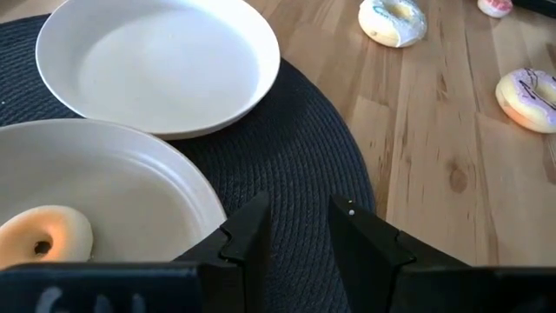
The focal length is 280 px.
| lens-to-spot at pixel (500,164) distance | 11.0 inches. |
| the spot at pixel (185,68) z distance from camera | 10.2 inches. |
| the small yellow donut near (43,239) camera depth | 6.0 inches. |
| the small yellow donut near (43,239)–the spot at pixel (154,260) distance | 2.3 inches. |
